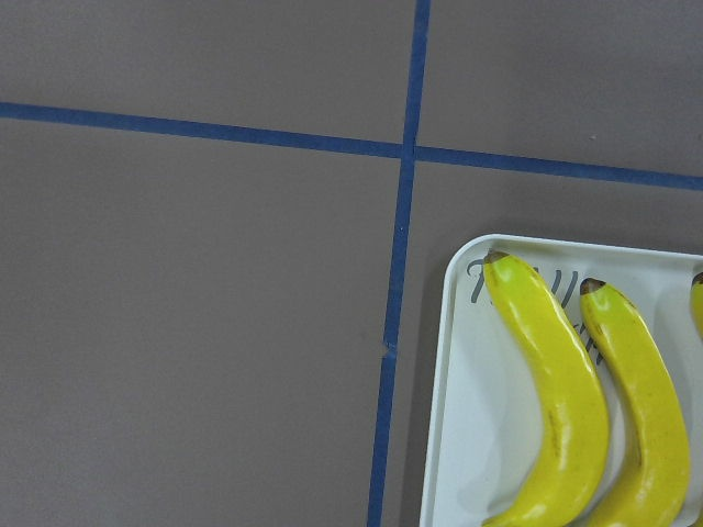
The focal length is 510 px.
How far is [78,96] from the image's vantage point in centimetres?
33.5

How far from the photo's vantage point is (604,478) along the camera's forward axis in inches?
14.17

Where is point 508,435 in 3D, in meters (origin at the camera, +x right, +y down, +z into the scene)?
(0.109, 0.118, 0.358)

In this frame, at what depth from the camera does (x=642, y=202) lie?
0.360 metres

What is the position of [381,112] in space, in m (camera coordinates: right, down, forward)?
(0.020, -0.104, 0.346)

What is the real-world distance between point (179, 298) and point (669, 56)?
0.379 meters

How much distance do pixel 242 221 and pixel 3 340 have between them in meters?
0.176

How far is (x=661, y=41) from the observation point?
356 mm

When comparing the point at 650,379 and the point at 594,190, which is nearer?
the point at 650,379

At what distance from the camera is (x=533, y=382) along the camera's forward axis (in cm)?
35.9

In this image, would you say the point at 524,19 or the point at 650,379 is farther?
the point at 524,19

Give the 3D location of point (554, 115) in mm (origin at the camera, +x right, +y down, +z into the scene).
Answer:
(140, -104, 354)

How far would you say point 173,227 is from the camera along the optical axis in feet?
1.120

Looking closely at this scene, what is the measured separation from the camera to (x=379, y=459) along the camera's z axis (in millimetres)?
354

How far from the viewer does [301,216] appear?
1.135 feet

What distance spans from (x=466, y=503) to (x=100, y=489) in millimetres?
251

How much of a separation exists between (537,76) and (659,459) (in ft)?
0.881

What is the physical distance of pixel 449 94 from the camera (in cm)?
34.9

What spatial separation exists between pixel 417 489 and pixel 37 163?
338mm

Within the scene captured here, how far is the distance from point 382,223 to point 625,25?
0.219 m
